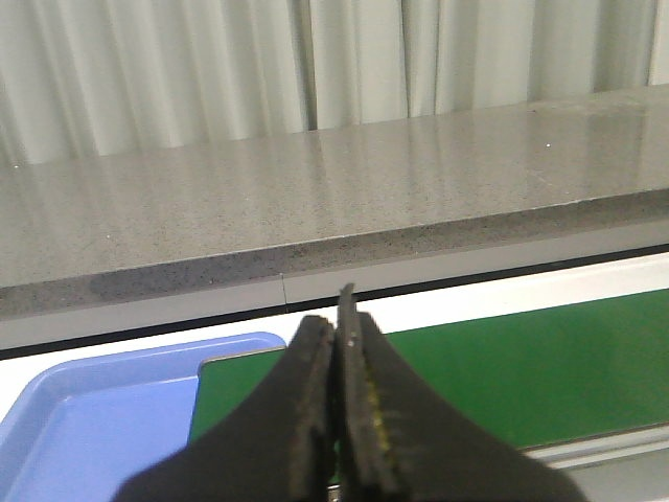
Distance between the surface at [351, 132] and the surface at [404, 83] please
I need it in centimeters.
18.9 centimeters or so.

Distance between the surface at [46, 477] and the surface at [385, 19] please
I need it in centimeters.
107.2 centimeters or so.

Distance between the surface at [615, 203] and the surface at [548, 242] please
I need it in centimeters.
9.4 centimeters or so.

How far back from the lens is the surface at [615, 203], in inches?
Close to 25.7 inches.

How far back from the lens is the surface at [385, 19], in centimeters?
It's about 118.0 centimeters away.

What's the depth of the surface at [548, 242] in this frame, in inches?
26.2 inches, roughly.

